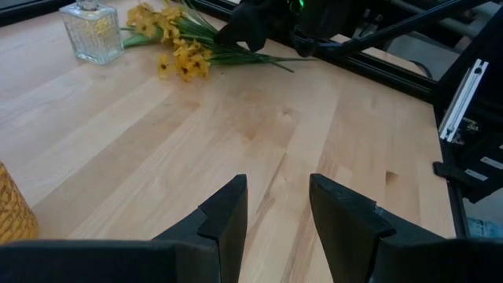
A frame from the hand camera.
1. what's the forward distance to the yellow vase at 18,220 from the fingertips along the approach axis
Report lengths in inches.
2.5 in
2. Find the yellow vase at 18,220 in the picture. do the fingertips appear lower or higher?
higher
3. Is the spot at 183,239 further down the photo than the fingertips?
yes
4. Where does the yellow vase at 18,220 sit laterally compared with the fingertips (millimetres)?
left: 188 mm
